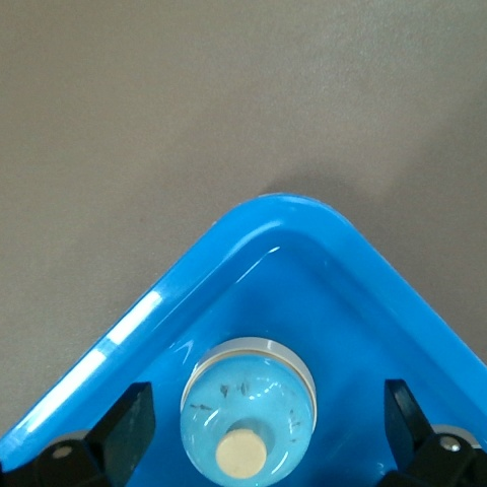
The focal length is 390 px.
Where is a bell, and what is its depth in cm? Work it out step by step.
Location: (248, 410)
Edge pixels: (180, 420), (312, 420)
Size in pixels = 312 - 180 = 132 px
Physical size ≈ 5.5 cm
Depth = focal length * physical size / size in pixels = 390 * 5.5 / 132 = 16.2 cm
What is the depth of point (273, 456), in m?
0.158
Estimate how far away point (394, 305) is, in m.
0.162
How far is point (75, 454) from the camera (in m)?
0.102
